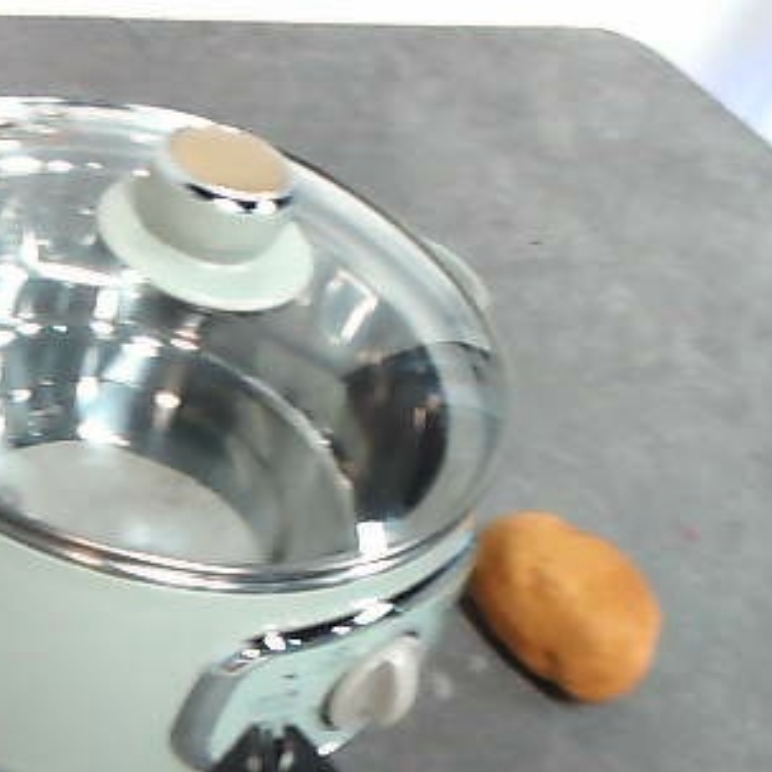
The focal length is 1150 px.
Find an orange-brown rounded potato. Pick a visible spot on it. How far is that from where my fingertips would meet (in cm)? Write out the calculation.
Where the fingertips would meet: at (269, 765), depth ≈ 13.3 cm
Orange-brown rounded potato: at (554, 587), depth ≈ 49.3 cm
Forward = object depth − fingertip depth = 49.3 − 13.3 = 36.0 cm
Right of the fingertips ≈ 12.1 cm
Down from the fingertips ≈ -0.3 cm
Distance = √(forward² + right² + down²) = √(36.0² + 12.1² + (-0.3)²) = 38.0 cm
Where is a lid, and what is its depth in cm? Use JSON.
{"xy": [6, 263], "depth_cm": 43.7}
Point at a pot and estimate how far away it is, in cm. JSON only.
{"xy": [136, 408], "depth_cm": 50.2}
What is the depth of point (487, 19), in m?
1.05
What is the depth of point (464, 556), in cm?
38.5
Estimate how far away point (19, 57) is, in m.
0.76
